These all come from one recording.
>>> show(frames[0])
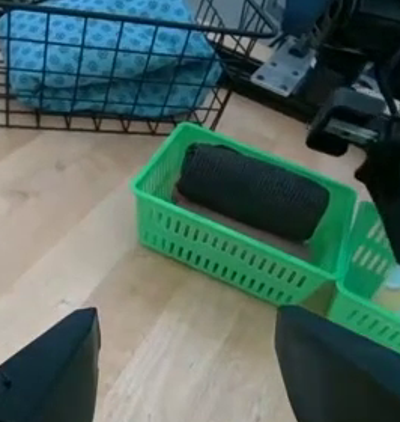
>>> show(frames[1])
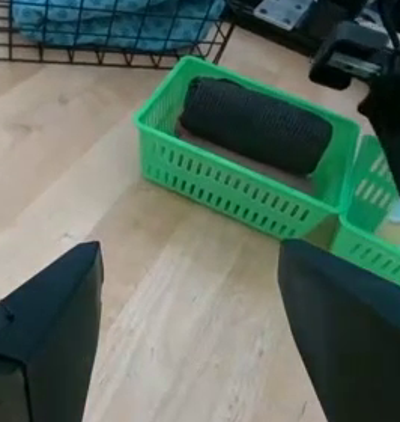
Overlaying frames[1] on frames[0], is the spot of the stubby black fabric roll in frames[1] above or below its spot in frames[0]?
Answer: above
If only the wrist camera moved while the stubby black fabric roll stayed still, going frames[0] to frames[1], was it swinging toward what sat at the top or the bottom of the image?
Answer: the bottom
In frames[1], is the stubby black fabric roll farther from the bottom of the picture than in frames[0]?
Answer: yes
